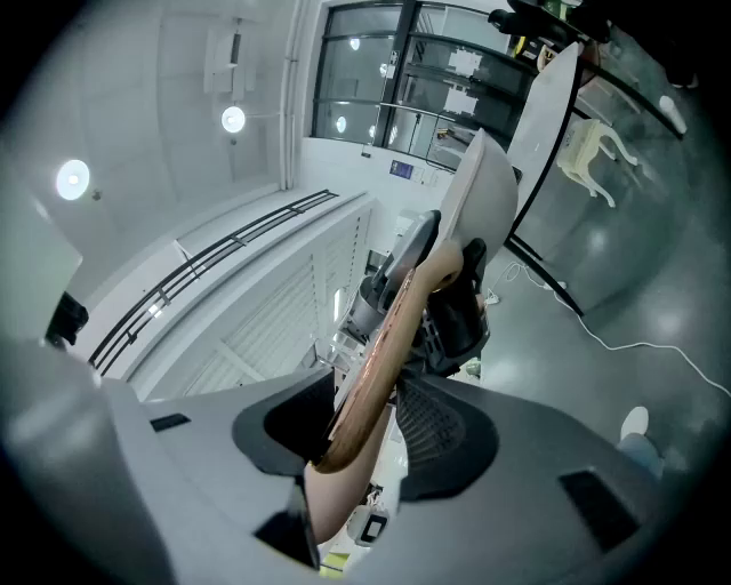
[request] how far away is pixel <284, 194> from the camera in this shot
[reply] It's 3.16 metres away.
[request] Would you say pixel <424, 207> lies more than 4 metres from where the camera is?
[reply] No.
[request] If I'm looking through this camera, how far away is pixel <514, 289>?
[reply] Approximately 1.18 metres.
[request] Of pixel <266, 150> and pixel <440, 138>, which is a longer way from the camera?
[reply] It would be pixel <266, 150>.
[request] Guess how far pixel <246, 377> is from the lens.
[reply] That's 1.87 metres.
